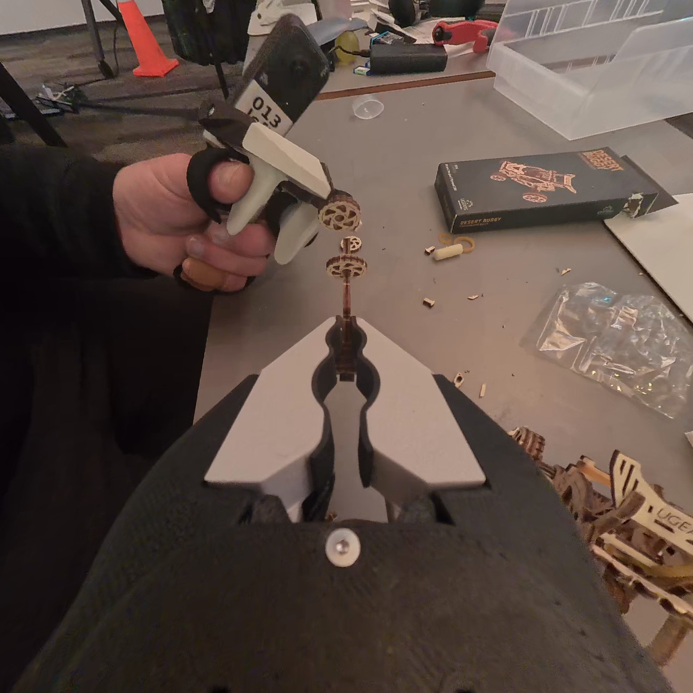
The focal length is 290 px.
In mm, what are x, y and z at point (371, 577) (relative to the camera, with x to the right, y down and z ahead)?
(4, 36, 46)

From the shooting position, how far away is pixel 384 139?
1.336 ft

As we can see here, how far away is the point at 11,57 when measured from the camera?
303.6 centimetres

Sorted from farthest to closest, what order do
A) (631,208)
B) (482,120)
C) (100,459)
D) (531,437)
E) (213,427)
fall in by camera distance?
(482,120) > (631,208) > (100,459) > (531,437) > (213,427)

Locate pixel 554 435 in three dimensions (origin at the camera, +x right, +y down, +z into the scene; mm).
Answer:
(138, 59, 193)

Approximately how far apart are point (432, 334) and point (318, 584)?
214 mm

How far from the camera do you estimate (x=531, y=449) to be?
0.524 ft

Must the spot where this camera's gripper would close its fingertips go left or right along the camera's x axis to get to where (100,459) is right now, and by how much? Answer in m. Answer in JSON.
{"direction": "left", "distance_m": 0.205}

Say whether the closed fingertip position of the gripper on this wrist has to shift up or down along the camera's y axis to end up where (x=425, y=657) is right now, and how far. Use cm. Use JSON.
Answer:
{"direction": "down", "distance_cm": 5.6}

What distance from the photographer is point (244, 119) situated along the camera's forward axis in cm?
15.6

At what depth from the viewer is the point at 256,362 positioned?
0.237m

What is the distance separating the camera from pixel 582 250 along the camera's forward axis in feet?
0.904

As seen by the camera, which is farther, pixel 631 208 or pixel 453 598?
pixel 631 208

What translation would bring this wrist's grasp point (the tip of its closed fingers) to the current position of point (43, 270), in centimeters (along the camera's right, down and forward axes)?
(-26.0, -5.0, 9.6)

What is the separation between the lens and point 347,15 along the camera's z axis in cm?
71.8

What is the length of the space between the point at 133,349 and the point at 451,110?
1.757 ft

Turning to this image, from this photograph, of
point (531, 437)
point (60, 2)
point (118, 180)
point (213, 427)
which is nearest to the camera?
point (213, 427)

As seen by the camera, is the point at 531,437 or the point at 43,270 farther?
the point at 43,270

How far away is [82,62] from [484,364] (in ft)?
15.291

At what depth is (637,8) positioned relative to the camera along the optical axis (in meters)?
0.433

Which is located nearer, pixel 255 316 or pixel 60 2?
pixel 255 316

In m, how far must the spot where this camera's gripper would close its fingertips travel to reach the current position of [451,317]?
0.130

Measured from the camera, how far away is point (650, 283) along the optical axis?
25.1 centimetres

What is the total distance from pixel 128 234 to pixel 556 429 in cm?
34.3

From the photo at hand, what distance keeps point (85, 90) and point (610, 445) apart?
403.2 centimetres

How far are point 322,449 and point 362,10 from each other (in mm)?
961

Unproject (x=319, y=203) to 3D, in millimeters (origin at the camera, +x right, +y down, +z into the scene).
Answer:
(-13, -69, 141)
